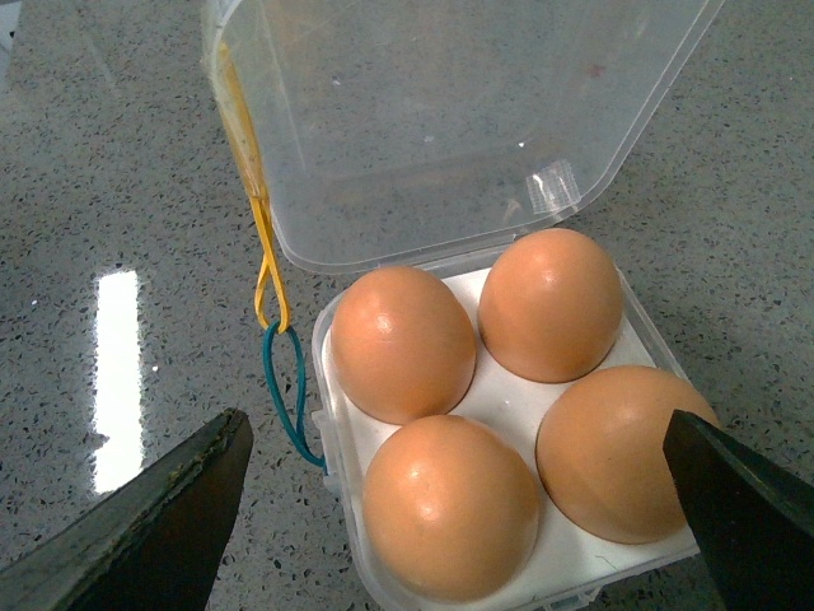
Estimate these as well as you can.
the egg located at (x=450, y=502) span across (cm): 4
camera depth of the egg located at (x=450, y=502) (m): 0.11
